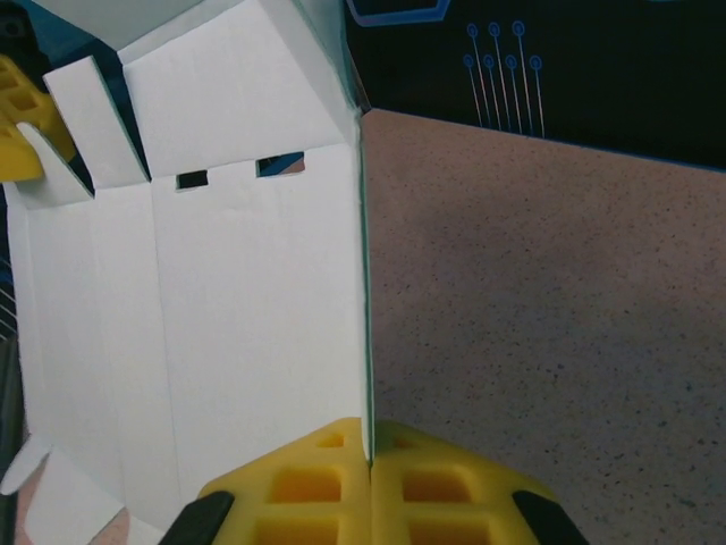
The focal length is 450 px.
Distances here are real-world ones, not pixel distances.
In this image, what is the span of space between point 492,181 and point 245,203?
0.457 m

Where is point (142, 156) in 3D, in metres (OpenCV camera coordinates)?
(-0.080, -0.043, 0.159)

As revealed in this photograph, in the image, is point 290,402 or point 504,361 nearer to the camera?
point 290,402

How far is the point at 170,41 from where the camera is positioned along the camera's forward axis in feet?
0.436

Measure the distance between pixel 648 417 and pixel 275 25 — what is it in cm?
30.9

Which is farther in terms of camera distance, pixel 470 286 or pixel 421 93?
pixel 421 93

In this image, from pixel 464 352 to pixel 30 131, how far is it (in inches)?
12.51

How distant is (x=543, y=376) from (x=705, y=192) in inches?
9.41

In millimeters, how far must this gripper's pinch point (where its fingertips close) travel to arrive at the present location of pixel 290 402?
31

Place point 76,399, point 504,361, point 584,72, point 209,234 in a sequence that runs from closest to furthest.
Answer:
point 209,234 → point 76,399 → point 504,361 → point 584,72

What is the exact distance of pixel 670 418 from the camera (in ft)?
0.908

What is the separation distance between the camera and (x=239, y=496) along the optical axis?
63 millimetres

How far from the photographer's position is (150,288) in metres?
0.160

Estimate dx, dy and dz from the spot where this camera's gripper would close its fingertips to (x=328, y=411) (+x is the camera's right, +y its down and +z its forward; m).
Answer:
(-0.010, -0.002, 0.015)

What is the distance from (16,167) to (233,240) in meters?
0.142

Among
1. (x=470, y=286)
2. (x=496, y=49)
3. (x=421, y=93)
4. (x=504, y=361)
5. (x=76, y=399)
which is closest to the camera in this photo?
(x=76, y=399)

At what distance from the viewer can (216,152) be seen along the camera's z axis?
0.132 metres

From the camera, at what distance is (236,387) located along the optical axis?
13.1 centimetres

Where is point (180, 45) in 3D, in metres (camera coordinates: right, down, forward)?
(-0.055, -0.069, 0.131)

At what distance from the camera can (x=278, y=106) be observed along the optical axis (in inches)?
4.40

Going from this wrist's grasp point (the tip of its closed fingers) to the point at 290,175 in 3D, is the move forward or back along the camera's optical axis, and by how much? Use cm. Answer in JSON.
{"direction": "forward", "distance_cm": 2.1}

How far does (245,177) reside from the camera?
0.409ft

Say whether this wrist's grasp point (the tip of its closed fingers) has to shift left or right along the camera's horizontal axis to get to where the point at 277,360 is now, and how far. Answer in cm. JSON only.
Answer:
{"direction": "left", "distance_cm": 2.5}

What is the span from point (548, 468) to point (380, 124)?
63.9 centimetres

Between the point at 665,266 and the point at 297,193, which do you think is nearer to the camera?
the point at 297,193

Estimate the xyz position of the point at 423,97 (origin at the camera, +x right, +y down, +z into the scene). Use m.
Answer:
(0.099, -0.302, 0.744)

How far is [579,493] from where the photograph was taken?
26.7cm
